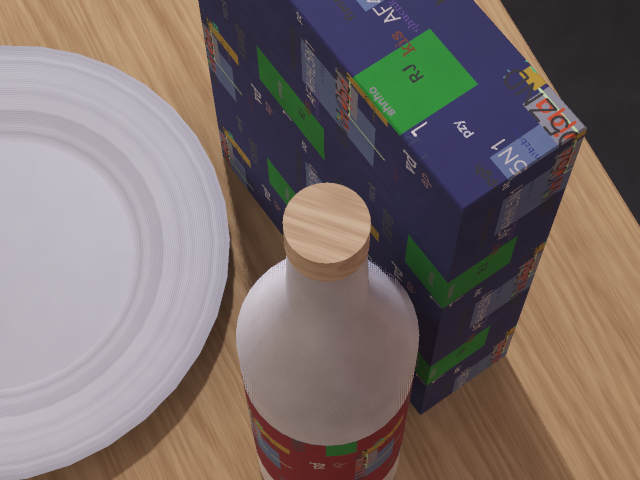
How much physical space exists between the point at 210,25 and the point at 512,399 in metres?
0.262

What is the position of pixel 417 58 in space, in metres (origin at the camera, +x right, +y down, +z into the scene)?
(0.037, -0.069, 0.544)

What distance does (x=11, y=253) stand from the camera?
80.3cm

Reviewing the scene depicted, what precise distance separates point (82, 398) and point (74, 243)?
9.4cm

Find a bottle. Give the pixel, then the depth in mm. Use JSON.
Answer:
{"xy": [327, 348], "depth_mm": 544}

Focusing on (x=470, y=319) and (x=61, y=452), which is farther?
(x=61, y=452)

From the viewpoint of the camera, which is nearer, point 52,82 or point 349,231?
point 349,231

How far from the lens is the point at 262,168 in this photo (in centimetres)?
75.8

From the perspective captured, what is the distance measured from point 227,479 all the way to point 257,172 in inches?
6.51

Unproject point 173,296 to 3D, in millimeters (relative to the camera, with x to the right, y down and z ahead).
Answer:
(-81, 31, 783)

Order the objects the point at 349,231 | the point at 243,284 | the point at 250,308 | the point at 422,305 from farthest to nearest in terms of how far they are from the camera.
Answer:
1. the point at 243,284
2. the point at 422,305
3. the point at 250,308
4. the point at 349,231

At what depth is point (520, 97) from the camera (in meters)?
0.537

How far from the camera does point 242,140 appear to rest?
2.496 feet

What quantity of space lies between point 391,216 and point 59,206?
0.278 metres

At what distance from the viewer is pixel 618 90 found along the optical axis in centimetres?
173.0

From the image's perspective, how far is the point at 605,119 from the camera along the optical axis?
5.625 ft

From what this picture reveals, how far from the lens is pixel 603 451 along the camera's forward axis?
0.760 metres

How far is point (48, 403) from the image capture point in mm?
763
